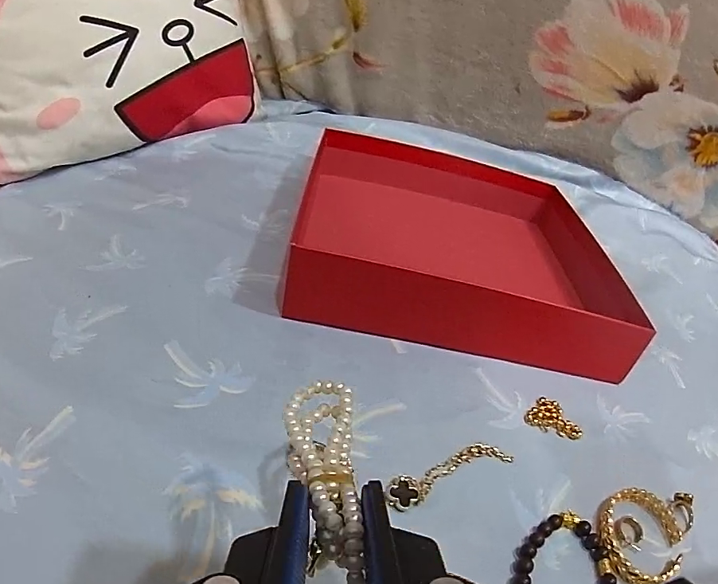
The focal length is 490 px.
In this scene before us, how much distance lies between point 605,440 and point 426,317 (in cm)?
13.4

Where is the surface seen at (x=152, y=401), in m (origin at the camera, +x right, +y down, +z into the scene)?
(-0.098, 0.049, 0.213)

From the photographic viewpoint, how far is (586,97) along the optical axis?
0.533m

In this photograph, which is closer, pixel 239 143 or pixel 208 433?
pixel 208 433

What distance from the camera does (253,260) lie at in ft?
1.081

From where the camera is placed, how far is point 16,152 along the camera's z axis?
0.355 m

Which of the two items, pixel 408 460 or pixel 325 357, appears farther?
pixel 325 357

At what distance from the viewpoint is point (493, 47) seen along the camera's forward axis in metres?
0.527

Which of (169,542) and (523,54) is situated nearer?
(169,542)

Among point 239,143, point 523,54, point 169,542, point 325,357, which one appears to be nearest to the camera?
point 169,542

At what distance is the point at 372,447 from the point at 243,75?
0.463 metres

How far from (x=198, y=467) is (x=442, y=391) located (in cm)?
13.8

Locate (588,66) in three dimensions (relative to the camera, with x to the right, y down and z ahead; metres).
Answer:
(0.276, -0.281, 0.504)

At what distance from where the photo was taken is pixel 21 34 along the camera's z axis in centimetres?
32.2

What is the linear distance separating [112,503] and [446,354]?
20.3 cm

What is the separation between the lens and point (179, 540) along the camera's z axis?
161 millimetres

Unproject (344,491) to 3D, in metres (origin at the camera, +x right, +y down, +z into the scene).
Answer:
(-0.004, 0.052, 0.121)

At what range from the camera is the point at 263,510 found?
182mm

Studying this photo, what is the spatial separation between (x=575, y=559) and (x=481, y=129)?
537 millimetres

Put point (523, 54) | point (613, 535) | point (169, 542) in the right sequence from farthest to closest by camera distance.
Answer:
1. point (523, 54)
2. point (613, 535)
3. point (169, 542)

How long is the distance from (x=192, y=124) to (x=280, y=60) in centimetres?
19.3

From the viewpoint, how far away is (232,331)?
0.874 ft

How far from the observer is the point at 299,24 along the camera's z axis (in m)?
0.563
